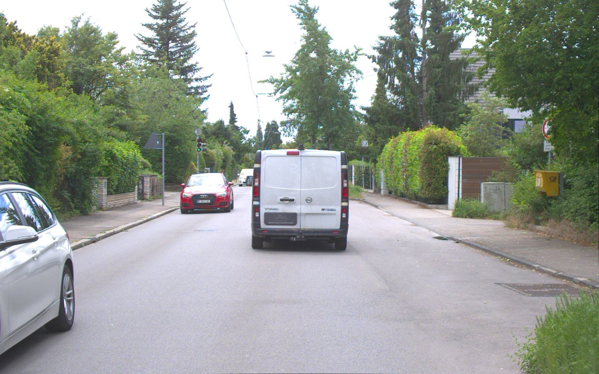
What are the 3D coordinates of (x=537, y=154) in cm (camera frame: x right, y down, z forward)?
(767, -93, 3420)

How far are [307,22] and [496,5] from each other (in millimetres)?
45285

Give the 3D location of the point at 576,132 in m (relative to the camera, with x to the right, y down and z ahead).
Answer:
(6.08, -1.09, 23.27)

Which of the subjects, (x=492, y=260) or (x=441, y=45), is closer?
(x=492, y=260)

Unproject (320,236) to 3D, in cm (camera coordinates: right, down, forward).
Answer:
(43, 97, 1941)

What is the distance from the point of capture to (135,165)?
1551 inches

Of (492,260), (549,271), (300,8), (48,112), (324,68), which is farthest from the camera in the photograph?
(300,8)

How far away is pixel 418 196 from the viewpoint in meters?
47.0

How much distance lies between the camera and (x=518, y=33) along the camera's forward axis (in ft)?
72.9

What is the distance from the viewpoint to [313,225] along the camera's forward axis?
19503 mm

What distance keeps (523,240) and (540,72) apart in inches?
150

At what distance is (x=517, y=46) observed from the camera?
22237 millimetres

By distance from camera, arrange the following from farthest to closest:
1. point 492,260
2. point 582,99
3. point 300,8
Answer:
point 300,8, point 582,99, point 492,260

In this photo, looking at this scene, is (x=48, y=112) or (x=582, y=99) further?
(x=48, y=112)

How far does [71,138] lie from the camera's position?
2794 cm

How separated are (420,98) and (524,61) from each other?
128ft

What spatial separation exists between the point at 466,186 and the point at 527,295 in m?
28.8

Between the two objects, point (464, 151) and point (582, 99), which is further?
point (464, 151)

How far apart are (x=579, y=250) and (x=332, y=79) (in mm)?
39026

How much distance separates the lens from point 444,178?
138ft

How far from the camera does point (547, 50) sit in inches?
852

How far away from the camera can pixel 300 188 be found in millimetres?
19519

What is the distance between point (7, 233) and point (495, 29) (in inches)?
593
